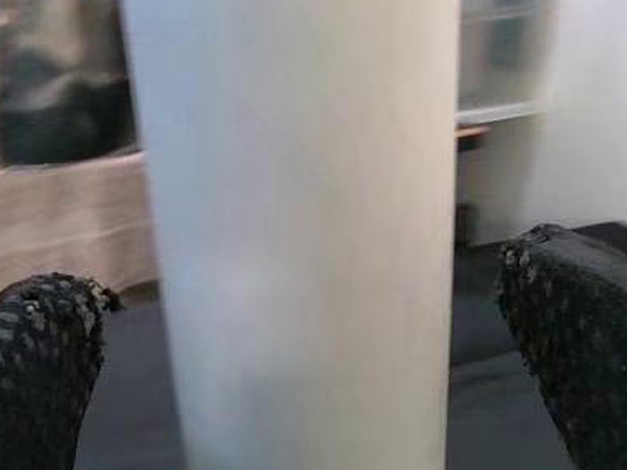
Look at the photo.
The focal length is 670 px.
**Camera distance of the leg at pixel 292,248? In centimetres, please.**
7.1 centimetres.

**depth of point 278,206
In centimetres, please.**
7.0 centimetres.

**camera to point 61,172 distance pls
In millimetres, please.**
869 millimetres.

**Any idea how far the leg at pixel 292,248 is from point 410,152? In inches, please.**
0.6 inches.

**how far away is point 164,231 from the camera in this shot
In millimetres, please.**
77 millimetres.

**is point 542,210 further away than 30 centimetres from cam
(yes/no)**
Yes.

